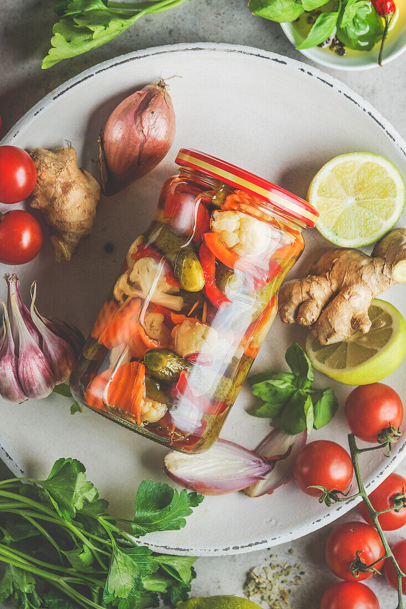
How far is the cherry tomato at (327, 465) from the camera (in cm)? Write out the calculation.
Edges: (293, 468), (353, 468)
Physical span ≈ 3.4 cm
Apparent span = 353 − 293 = 60 px
Focal length ≈ 1240 px
Distance = focal length × physical span / apparent span = 1240 × 3.4 / 60 = 70.3 cm
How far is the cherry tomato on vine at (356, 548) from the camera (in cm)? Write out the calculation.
Edges: (325, 552), (385, 552)
Physical span ≈ 3.5 cm
Apparent span = 385 − 325 = 60 px
Distance = focal length × physical span / apparent span = 1240 × 3.5 / 60 = 72.3 cm
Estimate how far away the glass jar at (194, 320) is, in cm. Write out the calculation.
Edges: (253, 173), (133, 431)
Physical span ≈ 14.9 cm
Apparent span = √((253 − 133)² + (431 − 173)²) = 285 px
Distance = focal length × physical span / apparent span = 1240 × 14.9 / 285 = 64.8 cm
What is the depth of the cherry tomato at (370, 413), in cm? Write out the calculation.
Edges: (374, 383), (374, 442)
Physical span ≈ 3.4 cm
Apparent span = 442 − 383 = 59 px
Distance = focal length × physical span / apparent span = 1240 × 3.4 / 59 = 71.5 cm
